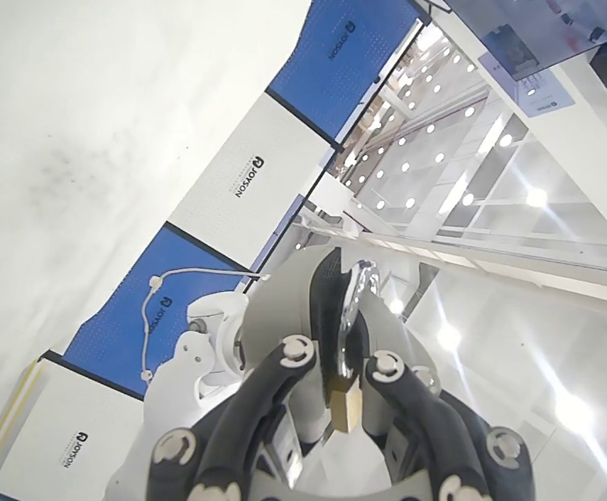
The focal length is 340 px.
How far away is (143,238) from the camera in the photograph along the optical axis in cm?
54.8

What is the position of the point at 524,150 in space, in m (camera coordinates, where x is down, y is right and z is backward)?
(-2.277, 4.920, -7.145)

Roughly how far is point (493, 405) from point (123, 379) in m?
6.558

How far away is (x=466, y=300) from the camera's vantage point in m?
7.886

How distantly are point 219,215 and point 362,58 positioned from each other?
1.889m

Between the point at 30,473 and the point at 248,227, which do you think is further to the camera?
the point at 30,473

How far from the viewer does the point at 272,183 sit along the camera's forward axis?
10.517 feet

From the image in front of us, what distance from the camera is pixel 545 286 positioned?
20.131 feet

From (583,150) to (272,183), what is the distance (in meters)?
3.170

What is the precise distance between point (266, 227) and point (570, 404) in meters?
5.762

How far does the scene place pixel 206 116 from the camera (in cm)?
41.1

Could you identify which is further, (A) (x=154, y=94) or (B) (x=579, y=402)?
(B) (x=579, y=402)

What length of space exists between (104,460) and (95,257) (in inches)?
176.37

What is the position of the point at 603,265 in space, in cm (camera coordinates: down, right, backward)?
(21.0, 500.8, -496.5)

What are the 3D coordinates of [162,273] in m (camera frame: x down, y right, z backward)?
(0.220, -1.283, -3.273)

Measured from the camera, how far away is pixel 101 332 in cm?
338.9

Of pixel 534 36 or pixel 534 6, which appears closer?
pixel 534 6

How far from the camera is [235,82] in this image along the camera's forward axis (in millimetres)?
427

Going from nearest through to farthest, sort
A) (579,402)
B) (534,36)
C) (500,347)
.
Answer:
(534,36), (579,402), (500,347)

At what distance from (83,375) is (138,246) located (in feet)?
12.164

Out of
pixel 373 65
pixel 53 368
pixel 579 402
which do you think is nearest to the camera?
pixel 373 65

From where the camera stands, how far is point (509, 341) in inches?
253.30

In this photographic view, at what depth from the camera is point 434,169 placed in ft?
29.954
